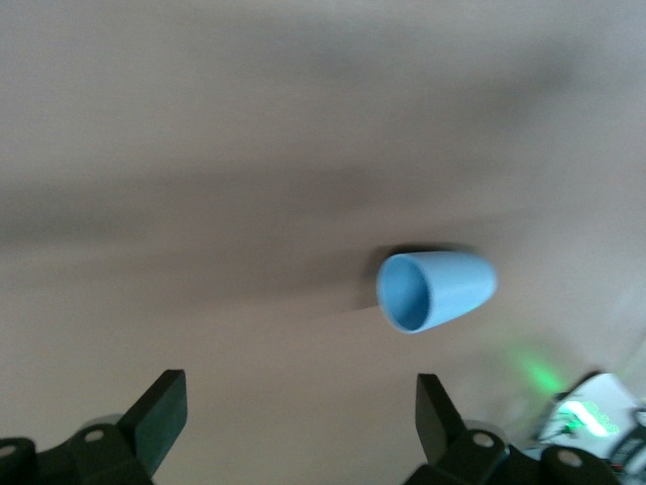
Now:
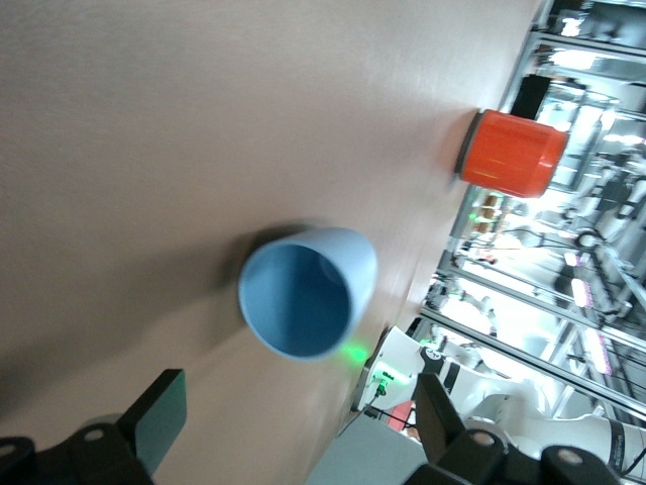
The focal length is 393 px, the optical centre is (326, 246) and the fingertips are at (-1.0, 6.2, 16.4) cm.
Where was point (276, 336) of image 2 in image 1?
[396, 317]
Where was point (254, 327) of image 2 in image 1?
[386, 307]
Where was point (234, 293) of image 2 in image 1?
[373, 282]
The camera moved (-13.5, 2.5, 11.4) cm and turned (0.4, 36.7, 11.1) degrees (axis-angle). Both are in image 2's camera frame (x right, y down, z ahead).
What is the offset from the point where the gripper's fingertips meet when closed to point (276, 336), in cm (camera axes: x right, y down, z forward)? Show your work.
In image 1: (396, 317)
Lens distortion: small
Without the rotation = (396, 317) rotated by (-0.4, -36.7, -11.1) degrees = (146, 337)
Disparity in x = 146 − 276 = -130 px
Pixels from centre = 146 − 326 = -180 px
Depth = (focal length × move right − pixels from centre × move ahead) / disparity = (393 × (-13.5) − (-180) × 11.4) / (-130) = (-5305.5 − (-2052)) / (-130) = -3253.5 / (-130) = 25.0 cm
Right of the camera = (x − centre x) × depth / focal length = (276 − 326) × 25.0 / 393 = -3.2 cm
Down from the camera = (y − centre y) × depth / focal length = (336 − 246) × 25.0 / 393 = 5.7 cm
From the fingertips = (right, down, depth) − fingertips = (-3.2, 5.7, 25.0) − (-1.0, 6.2, 16.4) = (-2.2, -0.5, 8.6) cm
Between the fingers? no
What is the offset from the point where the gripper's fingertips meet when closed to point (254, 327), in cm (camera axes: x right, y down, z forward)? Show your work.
In image 1: (386, 307)
Lens distortion: small
Without the rotation = (386, 307) rotated by (-0.4, -36.7, -11.1) degrees = (132, 330)
Disparity in x = 132 − 254 = -122 px
Pixels from centre = 132 − 326 = -194 px
Depth = (focal length × move right − pixels from centre × move ahead) / disparity = (393 × (-13.5) − (-194) × 11.4) / (-122) = (-5305.5 − (-2211.6)) / (-122) = -3093.9 / (-122) = 25.4 cm
Right of the camera = (x − centre x) × depth / focal length = (254 − 326) × 25.4 / 393 = -4.7 cm
Down from the camera = (y − centre y) × depth / focal length = (327 − 246) × 25.4 / 393 = 5.2 cm
From the fingertips = (right, down, depth) − fingertips = (-4.7, 5.2, 25.4) − (-1.0, 6.2, 16.4) = (-3.7, -1.0, 9.0) cm
Between the fingers? no
